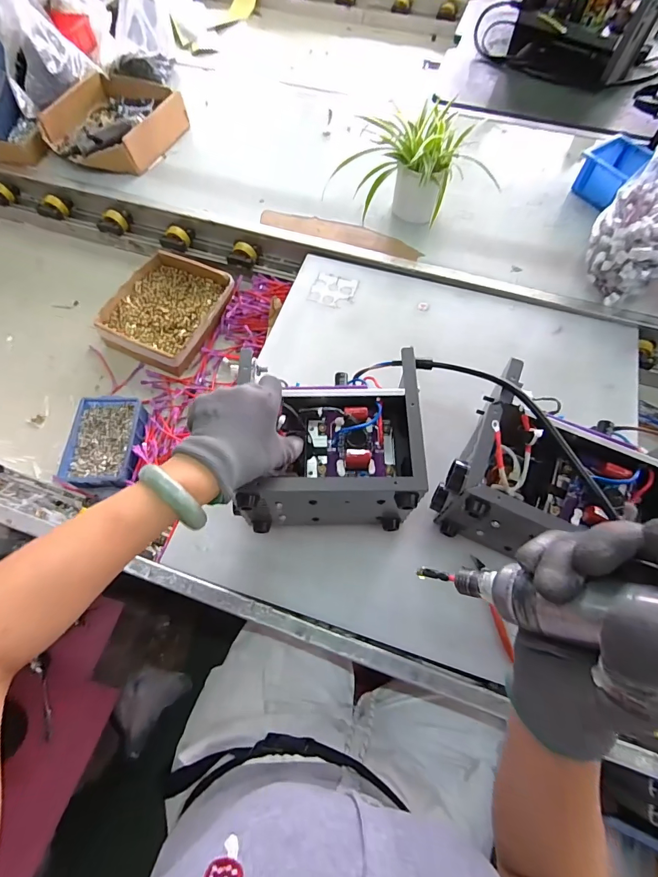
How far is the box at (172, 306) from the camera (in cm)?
77.5
